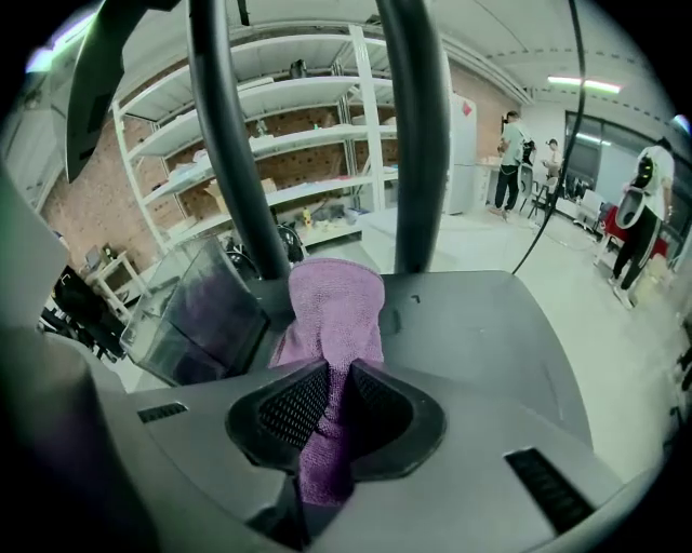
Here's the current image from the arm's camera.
1. Find the purple cloth and give the pixel.
(335, 307)
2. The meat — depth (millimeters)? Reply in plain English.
No meat in view, so I can't say.
